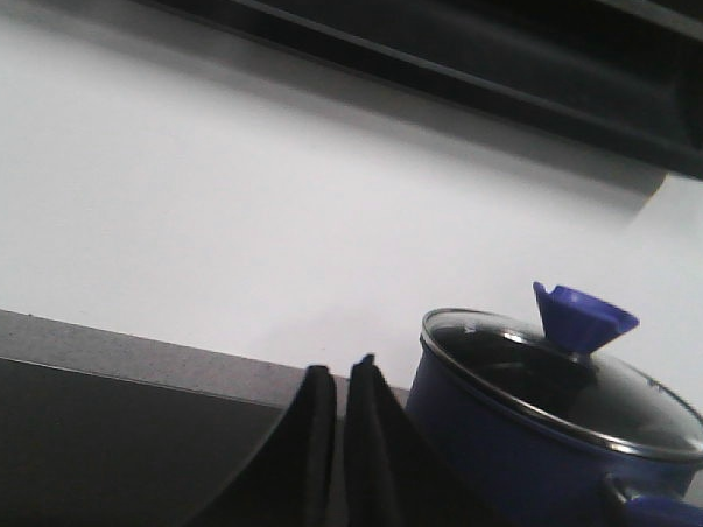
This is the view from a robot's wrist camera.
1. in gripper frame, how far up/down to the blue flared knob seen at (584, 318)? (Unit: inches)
3 inches down.
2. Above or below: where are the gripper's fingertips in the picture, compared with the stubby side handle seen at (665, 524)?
Above.
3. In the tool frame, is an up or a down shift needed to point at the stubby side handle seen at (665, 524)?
Down.
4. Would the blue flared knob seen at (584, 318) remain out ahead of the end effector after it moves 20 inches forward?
No.
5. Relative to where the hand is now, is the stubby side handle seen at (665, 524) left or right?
Right.
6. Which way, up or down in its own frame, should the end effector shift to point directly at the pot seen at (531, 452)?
Down.
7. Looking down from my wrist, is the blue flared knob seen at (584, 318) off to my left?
No.
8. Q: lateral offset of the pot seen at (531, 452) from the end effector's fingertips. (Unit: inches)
4 inches right.
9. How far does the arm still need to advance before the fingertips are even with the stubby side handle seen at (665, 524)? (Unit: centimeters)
9 centimeters.
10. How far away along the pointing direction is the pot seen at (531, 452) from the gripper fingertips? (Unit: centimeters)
13 centimeters.
